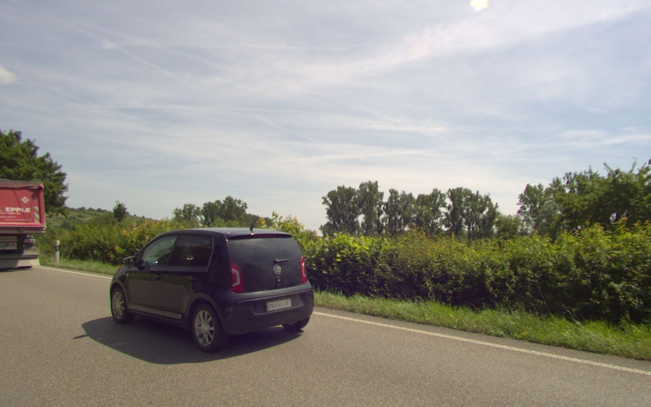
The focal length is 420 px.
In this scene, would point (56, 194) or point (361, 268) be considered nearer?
point (361, 268)

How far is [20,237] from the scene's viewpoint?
1421 cm

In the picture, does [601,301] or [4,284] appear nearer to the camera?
[601,301]

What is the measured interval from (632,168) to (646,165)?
937 mm

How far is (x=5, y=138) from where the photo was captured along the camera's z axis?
31.3 metres

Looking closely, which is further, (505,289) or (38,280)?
(38,280)

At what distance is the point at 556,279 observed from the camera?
287 inches

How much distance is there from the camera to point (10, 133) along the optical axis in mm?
31724

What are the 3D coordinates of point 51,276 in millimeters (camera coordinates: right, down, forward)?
(-8779, 2306, 13575)

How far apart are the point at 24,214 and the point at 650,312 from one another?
1646 cm

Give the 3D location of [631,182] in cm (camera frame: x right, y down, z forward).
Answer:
(1617, -104, 2223)

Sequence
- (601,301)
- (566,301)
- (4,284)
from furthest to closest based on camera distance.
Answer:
(4,284) → (566,301) → (601,301)

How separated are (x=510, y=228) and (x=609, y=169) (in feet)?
26.0

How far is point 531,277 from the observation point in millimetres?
7629

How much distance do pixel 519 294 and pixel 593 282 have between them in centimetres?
125

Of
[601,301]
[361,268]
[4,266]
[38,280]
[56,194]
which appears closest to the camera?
[361,268]

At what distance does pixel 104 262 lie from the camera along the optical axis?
18986 mm

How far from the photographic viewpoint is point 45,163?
33.3 metres

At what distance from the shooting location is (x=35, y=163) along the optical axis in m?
32.0

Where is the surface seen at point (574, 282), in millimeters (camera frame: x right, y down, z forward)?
(4145, 1275, 6956)

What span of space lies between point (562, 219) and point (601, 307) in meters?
22.0

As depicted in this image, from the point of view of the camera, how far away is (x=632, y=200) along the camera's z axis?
22.4m

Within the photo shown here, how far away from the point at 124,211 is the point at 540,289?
210 ft
